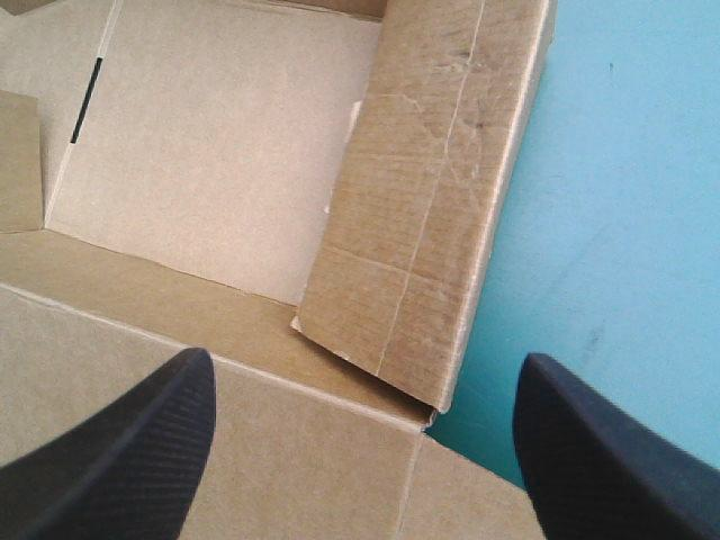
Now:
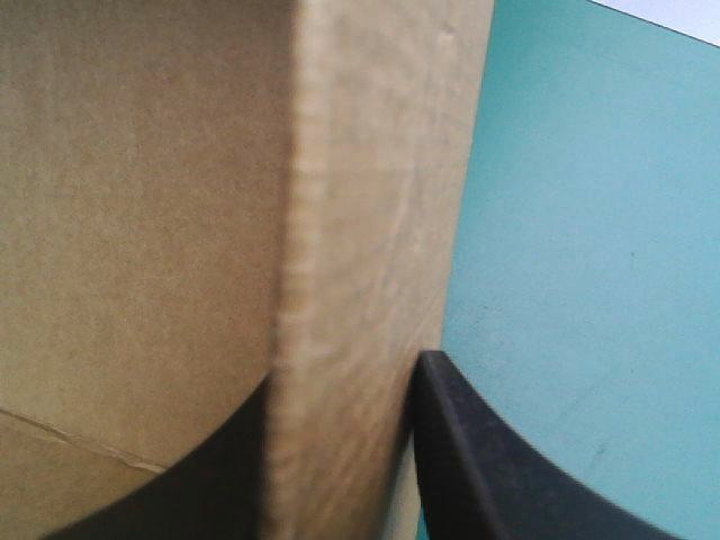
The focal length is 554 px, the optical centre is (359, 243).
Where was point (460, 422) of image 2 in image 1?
on the gripper
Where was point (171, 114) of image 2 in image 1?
out of view
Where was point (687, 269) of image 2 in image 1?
[701, 66]
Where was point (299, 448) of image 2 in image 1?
moved
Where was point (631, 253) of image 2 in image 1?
[619, 62]
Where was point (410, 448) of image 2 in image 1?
moved
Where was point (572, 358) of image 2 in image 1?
[551, 226]
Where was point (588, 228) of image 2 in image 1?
[555, 40]
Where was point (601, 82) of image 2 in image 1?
out of view
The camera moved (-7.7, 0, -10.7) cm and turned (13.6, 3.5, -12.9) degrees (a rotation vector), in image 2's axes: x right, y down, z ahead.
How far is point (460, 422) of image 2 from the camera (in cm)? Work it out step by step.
Match in image 1: it moves with the camera, so can't triangulate
Depth by eye: about 8.9 cm
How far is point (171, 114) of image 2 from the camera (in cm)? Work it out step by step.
Match in image 1: out of view, so can't triangulate
Depth by eye: about 15.9 cm
